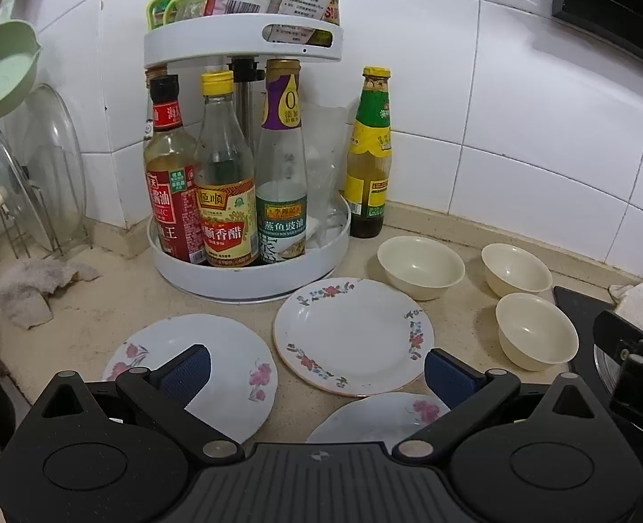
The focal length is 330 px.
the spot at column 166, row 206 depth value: 333 millimeters.
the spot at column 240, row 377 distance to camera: 294 millimeters.
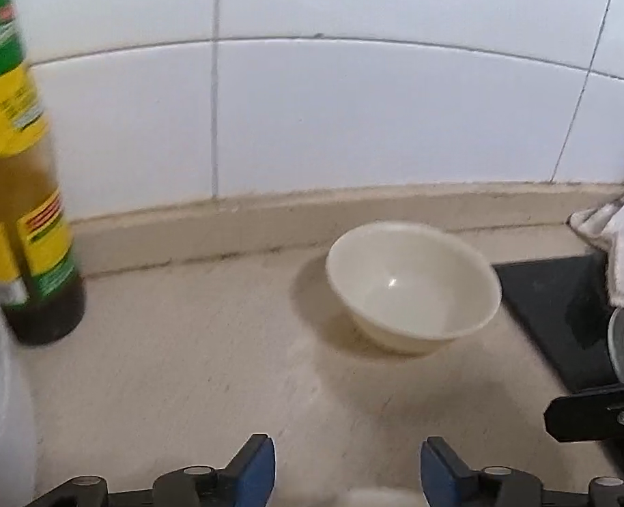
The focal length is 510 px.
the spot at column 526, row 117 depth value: 419 millimeters.
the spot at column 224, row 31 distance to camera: 310 millimeters.
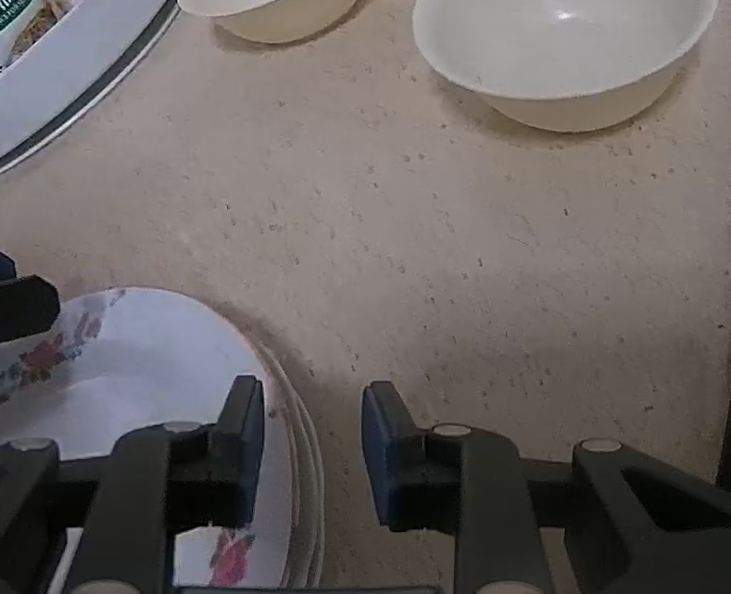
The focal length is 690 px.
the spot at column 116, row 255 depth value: 308 millimeters.
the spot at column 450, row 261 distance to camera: 239 millimeters.
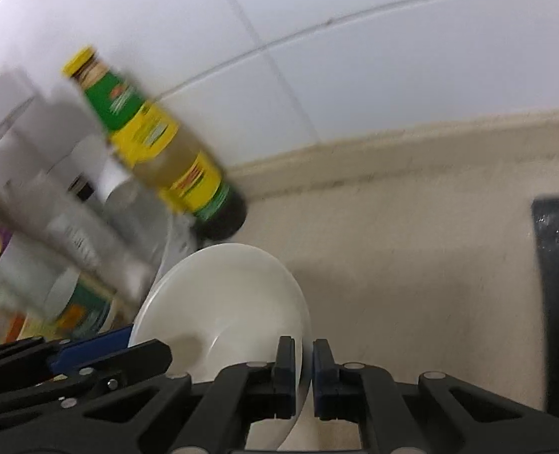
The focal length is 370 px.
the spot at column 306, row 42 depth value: 301 millimeters.
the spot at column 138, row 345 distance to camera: 174 millimeters.
